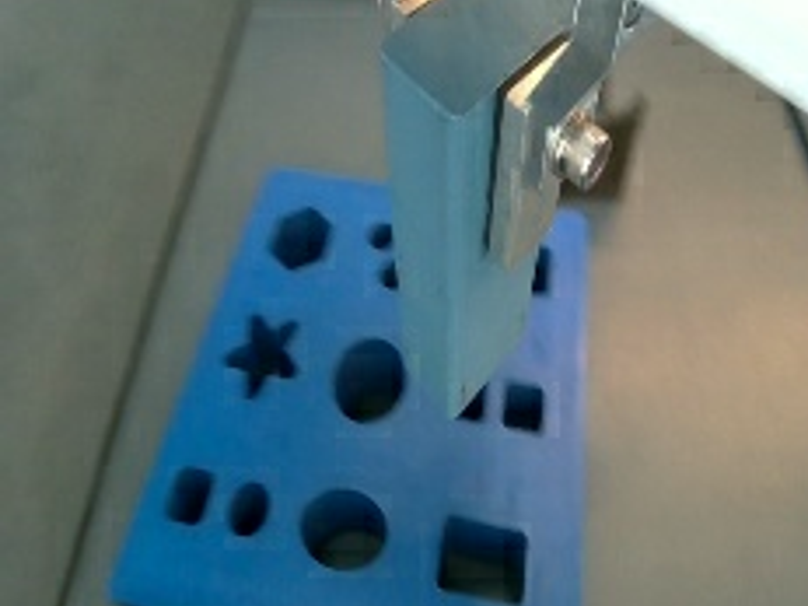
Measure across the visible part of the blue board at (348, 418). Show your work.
Actual span ≈ 22.5 cm
Edge pixels: (189, 381), (584, 475)
Span in the image = sqrt((584 - 189)^2 + (475 - 381)^2) = 406 px
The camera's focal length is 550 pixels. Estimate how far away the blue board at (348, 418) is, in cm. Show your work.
Depth = focal length * actual span / span in the image = 550 * 22.5 / 406 = 30.5 cm
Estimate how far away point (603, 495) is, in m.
0.33
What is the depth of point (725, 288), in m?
0.40
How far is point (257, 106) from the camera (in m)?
0.50
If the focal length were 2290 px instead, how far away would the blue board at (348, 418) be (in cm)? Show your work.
Depth = focal length * actual span / span in the image = 2290 * 22.5 / 406 = 126.9 cm
